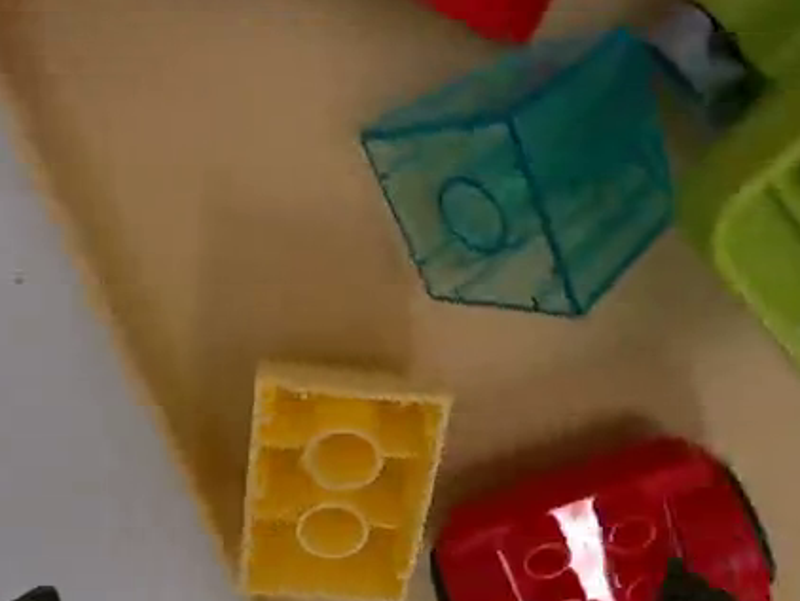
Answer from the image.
A grasp on the yellow block requires a jaw opening of about 1.3 inches.
